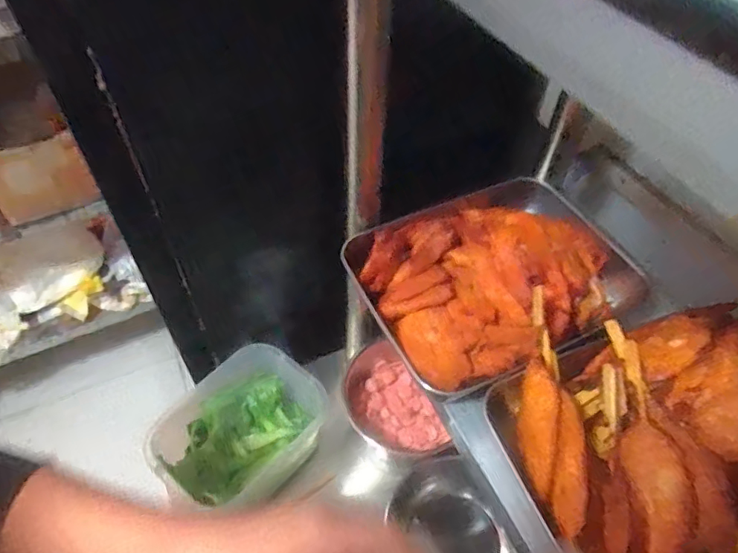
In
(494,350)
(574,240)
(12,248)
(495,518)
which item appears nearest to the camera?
(494,350)

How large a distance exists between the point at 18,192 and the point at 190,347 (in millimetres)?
697

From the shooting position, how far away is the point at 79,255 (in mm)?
1395

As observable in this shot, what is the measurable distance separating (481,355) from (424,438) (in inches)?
8.76

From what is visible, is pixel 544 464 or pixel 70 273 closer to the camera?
pixel 544 464

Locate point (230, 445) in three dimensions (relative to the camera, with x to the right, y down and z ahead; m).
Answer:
(-0.170, 0.208, 0.637)

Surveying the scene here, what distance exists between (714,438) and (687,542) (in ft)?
0.24

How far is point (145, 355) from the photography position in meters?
1.65

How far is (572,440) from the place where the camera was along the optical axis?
37.6 centimetres

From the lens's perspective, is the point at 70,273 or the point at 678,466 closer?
the point at 678,466

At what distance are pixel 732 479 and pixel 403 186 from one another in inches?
24.81

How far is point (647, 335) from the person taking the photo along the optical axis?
1.410ft

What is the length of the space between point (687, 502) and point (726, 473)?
0.03m

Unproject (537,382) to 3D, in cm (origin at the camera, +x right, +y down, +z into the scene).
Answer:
(13.3, 8.4, 41.0)

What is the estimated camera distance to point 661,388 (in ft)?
1.31

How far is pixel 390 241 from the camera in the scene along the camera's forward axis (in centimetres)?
49.8

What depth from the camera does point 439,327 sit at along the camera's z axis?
1.540ft

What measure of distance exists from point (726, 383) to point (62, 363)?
1.69m

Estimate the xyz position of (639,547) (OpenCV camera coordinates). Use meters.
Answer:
(0.180, 0.181, 0.345)

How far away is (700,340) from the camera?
1.355 ft

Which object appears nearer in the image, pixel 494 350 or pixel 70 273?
pixel 494 350

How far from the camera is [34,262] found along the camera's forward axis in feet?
4.45

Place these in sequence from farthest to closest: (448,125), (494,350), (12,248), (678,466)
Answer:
(12,248), (448,125), (494,350), (678,466)
